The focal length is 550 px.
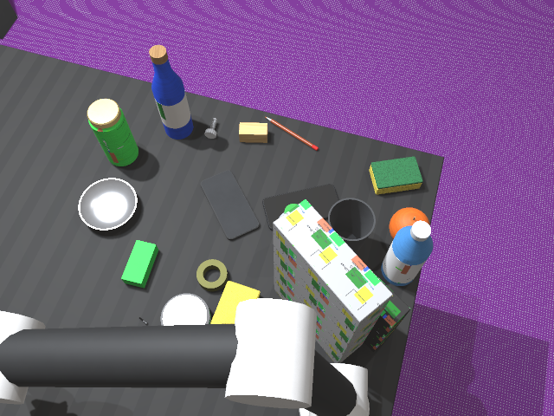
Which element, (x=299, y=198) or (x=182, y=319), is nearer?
(x=182, y=319)

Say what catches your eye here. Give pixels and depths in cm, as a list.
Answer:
- block (139, 263): 99.9 cm
- bowl (107, 204): 107.8 cm
- pen (293, 133): 114.6 cm
- box (326, 280): 70.4 cm

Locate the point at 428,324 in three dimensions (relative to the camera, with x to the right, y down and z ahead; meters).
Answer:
(0.521, 0.399, 1.880)

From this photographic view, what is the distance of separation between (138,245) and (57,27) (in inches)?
73.59

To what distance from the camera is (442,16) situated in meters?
2.508

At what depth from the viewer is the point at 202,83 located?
234.1 centimetres

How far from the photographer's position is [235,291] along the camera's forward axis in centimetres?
97.7

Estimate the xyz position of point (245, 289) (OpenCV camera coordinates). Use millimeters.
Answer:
(-56, 146, 978)

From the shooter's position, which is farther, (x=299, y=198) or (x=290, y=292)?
(x=299, y=198)

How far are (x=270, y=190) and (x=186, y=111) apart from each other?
22.9cm

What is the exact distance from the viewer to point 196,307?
37.55 inches

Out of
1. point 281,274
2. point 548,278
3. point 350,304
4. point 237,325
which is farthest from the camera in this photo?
point 548,278

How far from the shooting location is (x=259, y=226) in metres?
1.060

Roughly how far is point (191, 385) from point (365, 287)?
10.03 inches

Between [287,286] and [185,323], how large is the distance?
0.635 ft

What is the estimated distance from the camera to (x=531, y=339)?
6.091 ft

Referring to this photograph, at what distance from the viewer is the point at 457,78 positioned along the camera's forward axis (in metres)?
2.350

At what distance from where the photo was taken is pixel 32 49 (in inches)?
95.53
